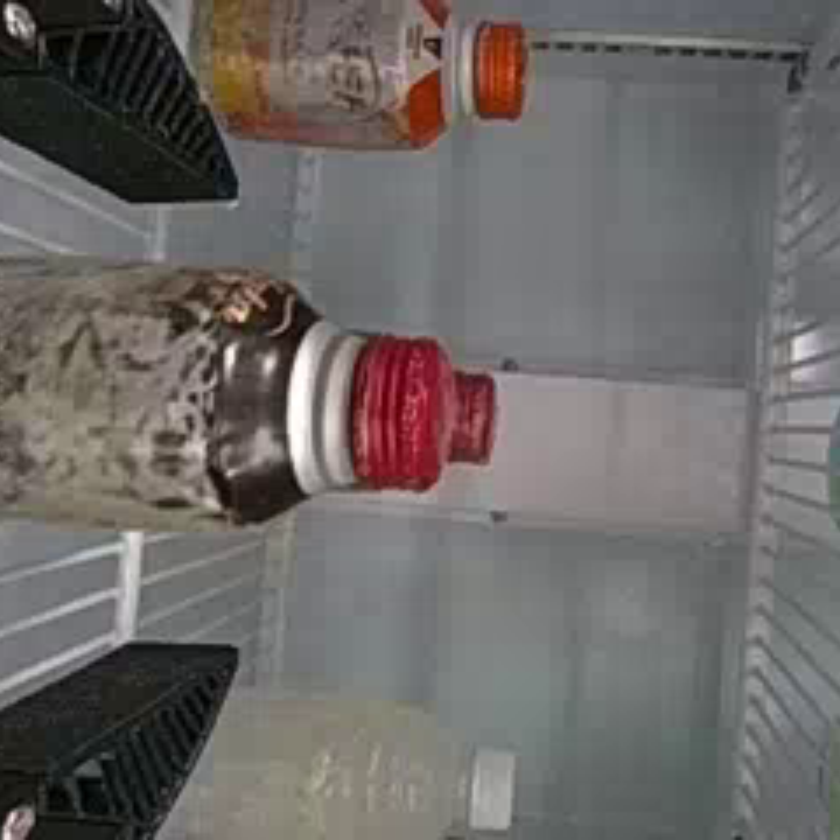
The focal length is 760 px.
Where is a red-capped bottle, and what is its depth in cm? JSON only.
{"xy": [124, 393], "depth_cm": 16.2}
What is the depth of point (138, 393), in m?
0.162
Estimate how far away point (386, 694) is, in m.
0.474
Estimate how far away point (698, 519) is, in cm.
44.8
